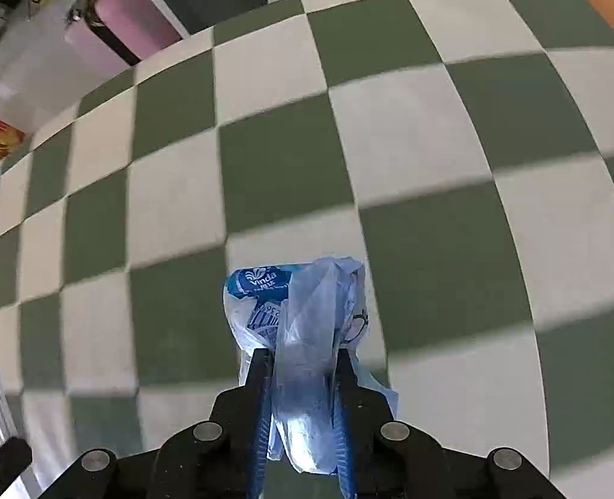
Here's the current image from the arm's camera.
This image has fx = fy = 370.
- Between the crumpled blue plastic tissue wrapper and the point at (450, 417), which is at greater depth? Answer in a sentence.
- That's the point at (450, 417).
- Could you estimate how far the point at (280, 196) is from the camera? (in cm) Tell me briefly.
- Looks like 19.8 cm.
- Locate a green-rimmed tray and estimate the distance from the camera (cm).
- I can't spot any green-rimmed tray.
